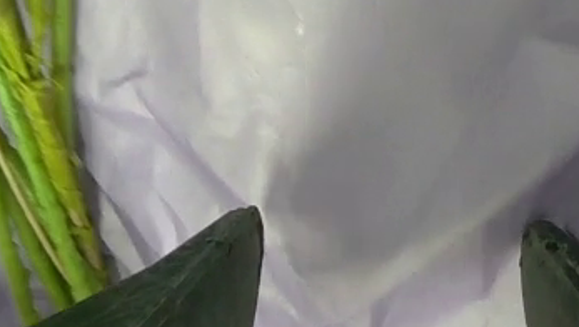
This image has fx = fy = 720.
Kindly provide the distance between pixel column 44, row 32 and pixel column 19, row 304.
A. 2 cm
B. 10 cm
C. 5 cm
B.
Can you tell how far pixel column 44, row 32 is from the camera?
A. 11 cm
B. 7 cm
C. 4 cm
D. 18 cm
D.
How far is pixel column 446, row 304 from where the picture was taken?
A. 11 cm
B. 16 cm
B.
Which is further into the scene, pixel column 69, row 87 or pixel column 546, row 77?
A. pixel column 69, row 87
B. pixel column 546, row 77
A.
